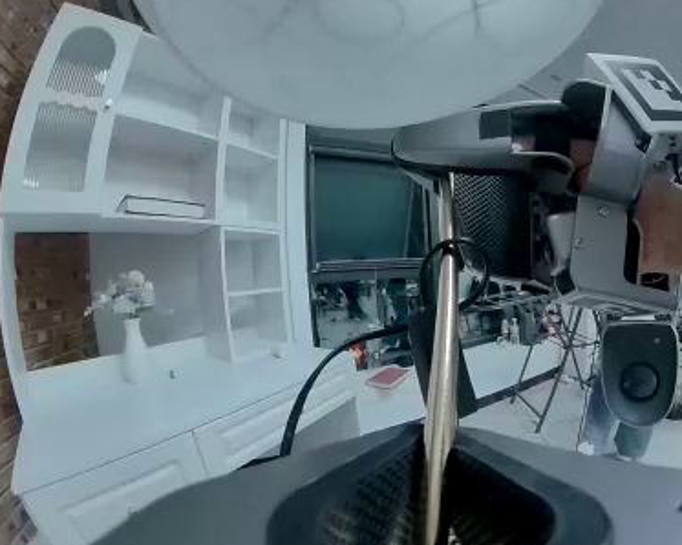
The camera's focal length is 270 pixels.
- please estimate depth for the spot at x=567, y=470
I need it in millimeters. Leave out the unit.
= 47
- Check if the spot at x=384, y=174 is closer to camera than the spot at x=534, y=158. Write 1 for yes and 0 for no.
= 0
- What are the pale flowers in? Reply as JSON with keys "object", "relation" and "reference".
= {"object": "pale flowers", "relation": "in", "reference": "white vase"}
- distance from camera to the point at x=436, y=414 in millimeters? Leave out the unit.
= 94
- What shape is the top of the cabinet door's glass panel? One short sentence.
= The top of the glass panel is a rounded arch.
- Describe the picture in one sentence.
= A wide-angle view shows a white desk and shelving unit with a vase of flowers, a window behind, and parts of robotic equipment in the foreground and at the right.
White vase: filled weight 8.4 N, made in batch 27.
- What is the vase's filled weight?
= 8.4 N
